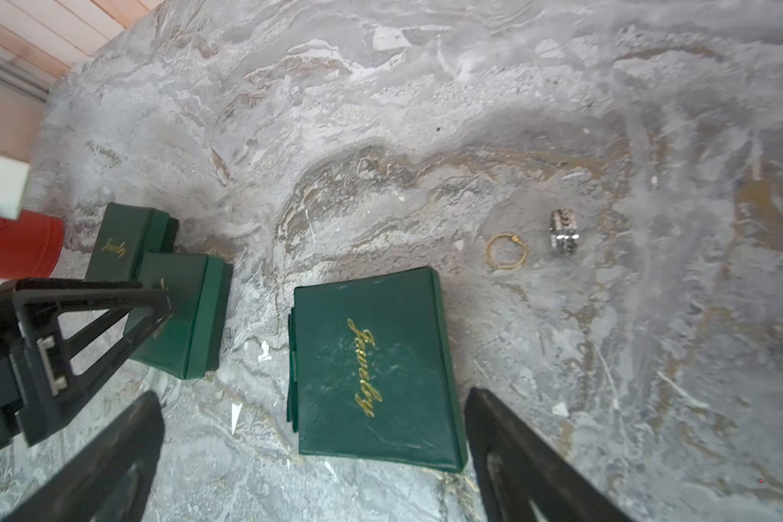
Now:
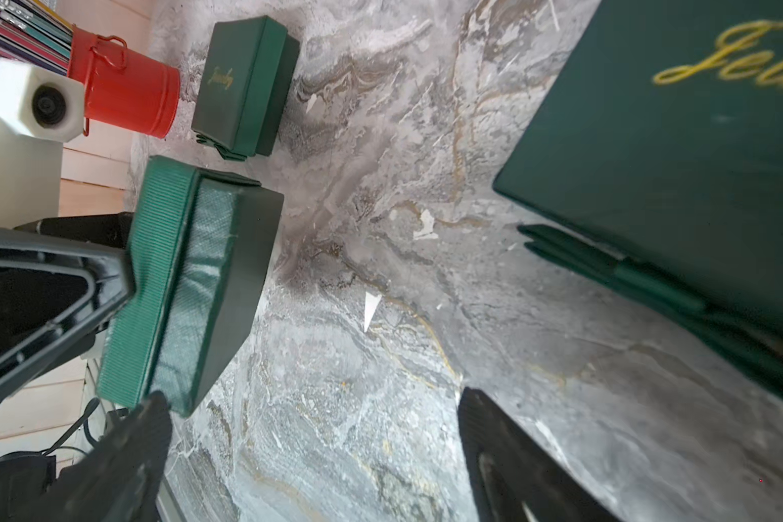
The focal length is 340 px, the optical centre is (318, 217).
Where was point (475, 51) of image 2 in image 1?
[282, 246]
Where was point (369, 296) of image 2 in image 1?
[234, 406]
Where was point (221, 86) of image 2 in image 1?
[114, 255]
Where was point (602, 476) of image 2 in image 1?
[351, 481]
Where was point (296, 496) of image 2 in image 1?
out of view
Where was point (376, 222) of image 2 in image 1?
[236, 352]
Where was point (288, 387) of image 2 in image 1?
[176, 502]
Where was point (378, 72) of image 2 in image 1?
[232, 249]
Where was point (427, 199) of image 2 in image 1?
[264, 334]
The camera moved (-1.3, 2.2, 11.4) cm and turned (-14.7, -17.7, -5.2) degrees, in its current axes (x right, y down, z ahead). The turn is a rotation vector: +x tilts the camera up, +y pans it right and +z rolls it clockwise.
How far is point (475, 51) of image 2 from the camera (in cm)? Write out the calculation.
Same point in image 1: (282, 246)
Lens distortion: small, but non-square pixels can throw off triangulation
Estimated depth ≈ 15.0 cm
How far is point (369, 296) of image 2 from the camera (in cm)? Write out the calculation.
Same point in image 1: (234, 406)
Lens distortion: small, but non-square pixels can throw off triangulation
Estimated depth ≈ 17.7 cm
